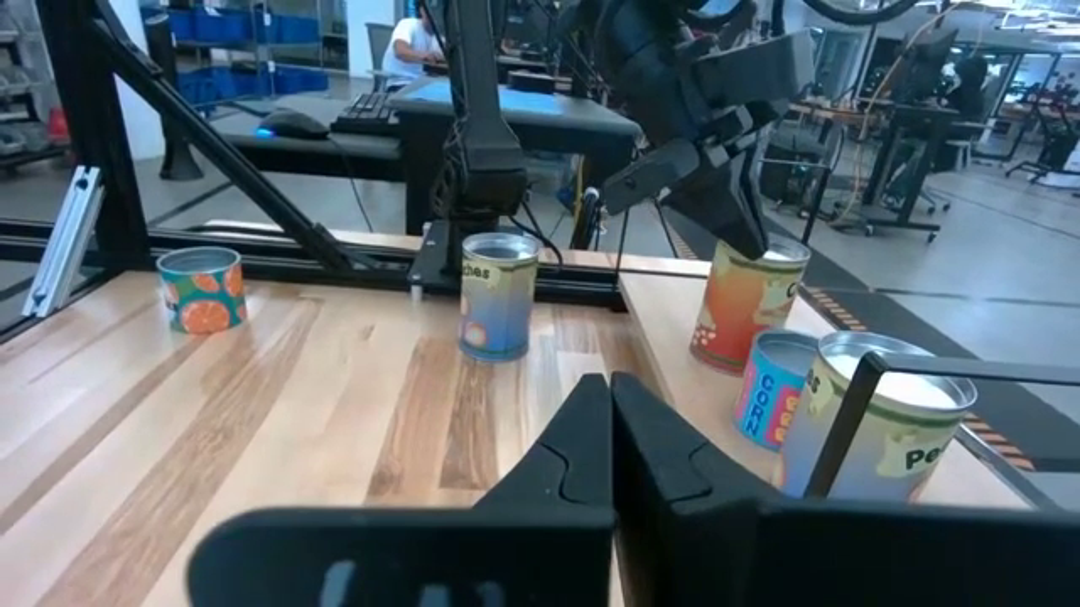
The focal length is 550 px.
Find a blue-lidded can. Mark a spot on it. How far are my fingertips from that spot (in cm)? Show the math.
Where the fingertips would meet: at (599, 401), depth ≈ 10.9 cm
Blue-lidded can: at (785, 348), depth ≈ 35.8 cm
Forward = object depth − fingertip depth = 35.8 − 10.9 = 24.9 cm
Right of the fingertips ≈ 14.7 cm
Down from the fingertips ≈ 0.8 cm
Distance = √(forward² + right² + down²) = √(24.9² + 14.7² + 0.8²) = 28.9 cm
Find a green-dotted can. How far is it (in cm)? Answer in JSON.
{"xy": [199, 270], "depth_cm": 48.5}
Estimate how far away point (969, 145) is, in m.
3.75
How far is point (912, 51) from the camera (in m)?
3.60
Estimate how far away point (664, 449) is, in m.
0.07
